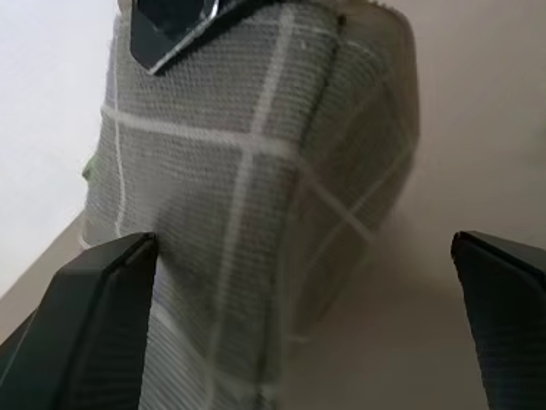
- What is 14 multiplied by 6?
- It's 84
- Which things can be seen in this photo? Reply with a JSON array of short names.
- ["grey checked fabric item", "dark object with a shiny edge", "two black gripper fingers", "pale background surface"]
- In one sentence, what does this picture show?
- It shows a close-up of a grey checked fabric item between the two black fingers of a gripper.
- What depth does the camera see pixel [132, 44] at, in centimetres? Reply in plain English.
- Pixel [132, 44] is at a depth of 10.3 cm.
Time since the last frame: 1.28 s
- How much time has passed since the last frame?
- 1.28 seconds have passed since the last frame.
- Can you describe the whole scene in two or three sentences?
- A grey fabric item with a pattern of pale crossing lines fills the middle of the view, with a dark, shiny-edged object at its top. Black gripper fingers reach in from the left and right edges. The background is plain and pale, brighter on the left and more shadowed on the right.
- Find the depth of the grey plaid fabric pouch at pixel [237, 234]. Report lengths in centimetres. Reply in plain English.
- The distance from the camera to the grey plaid fabric pouch at pixel [237, 234] is 9.1 cm.
